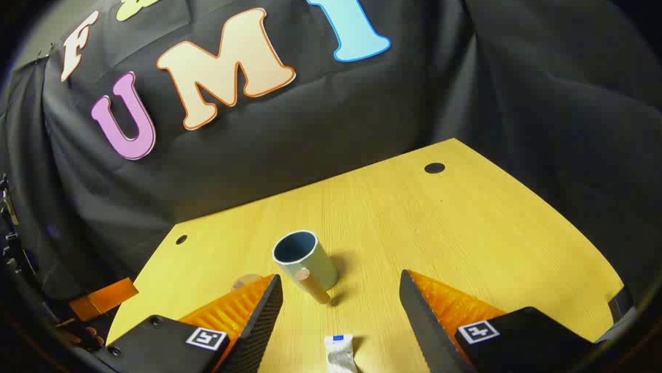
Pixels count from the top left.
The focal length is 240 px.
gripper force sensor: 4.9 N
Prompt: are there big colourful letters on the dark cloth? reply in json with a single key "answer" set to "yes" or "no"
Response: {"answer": "yes"}

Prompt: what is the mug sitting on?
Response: the mug is on the light wooden table.

Prompt: At what distance from the camera does the spot at (313, 283) appear?
Response: 255 mm

Prompt: Judging from the image, how far is the spot at (313, 283) from the spot at (532, 196)?
Response: 388 mm

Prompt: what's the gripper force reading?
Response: 4.9 N

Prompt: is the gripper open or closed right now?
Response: the gripper is open, with its two fingers spread apart.

Prompt: Find out if the spot at (462, 80) is farther than 300 mm from the camera
(Y/N)
Response: Y

